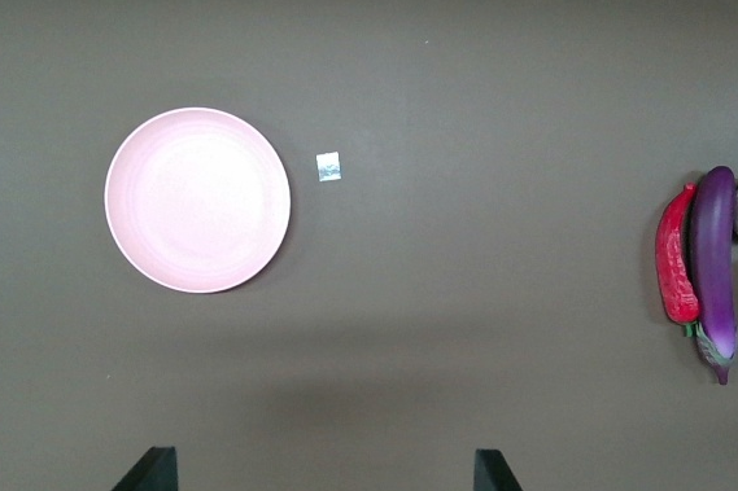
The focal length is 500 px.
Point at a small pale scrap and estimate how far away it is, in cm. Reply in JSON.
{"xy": [327, 161], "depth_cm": 56.2}
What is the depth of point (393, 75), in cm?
55.6
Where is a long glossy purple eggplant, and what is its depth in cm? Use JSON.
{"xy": [714, 206], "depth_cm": 54.4}
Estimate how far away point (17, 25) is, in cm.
54.0
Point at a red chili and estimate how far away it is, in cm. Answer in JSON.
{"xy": [680, 297], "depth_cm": 56.3}
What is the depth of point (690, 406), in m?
0.60
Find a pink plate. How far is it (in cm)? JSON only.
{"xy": [197, 202], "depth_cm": 55.6}
